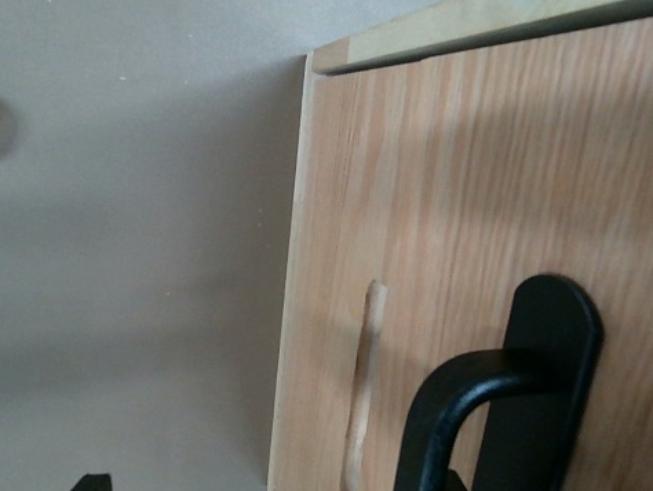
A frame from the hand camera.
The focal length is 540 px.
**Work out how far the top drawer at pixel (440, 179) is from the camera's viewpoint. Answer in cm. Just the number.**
19.0

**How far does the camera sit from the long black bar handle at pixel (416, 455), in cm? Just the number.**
12.9

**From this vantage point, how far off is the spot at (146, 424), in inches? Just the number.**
15.0

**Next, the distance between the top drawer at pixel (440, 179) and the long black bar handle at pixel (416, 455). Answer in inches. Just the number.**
3.8

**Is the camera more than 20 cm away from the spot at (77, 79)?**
Yes

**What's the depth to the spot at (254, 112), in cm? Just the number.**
35.3

